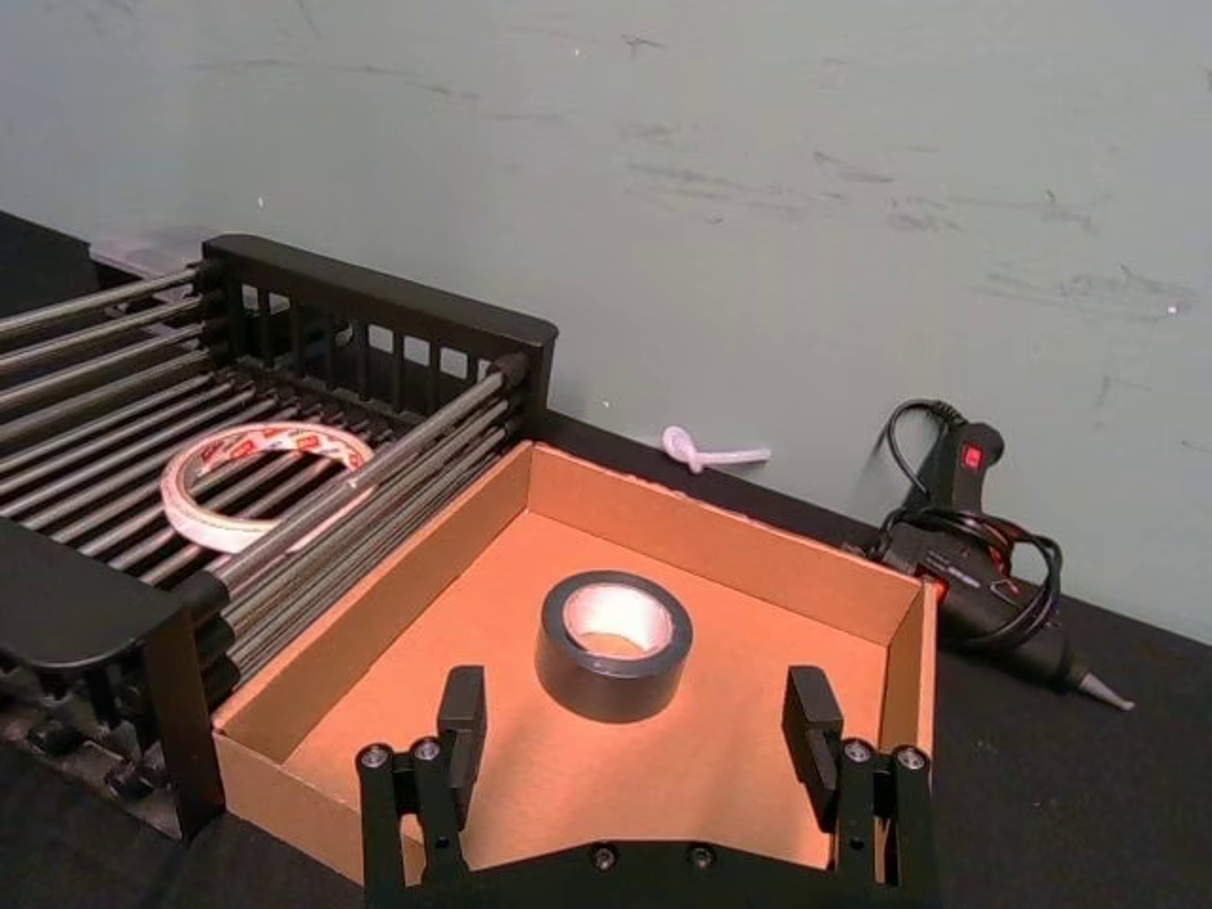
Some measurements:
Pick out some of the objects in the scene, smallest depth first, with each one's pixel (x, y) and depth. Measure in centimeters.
- black metal rack: [112, 671]; 21.5 cm
- white tape roll: [214, 531]; 30.5 cm
- gray duct tape roll: [614, 646]; 31.4 cm
- cardboard box: [468, 588]; 33.4 cm
- black glue gun: [944, 534]; 34.5 cm
- white plastic hook: [677, 442]; 45.0 cm

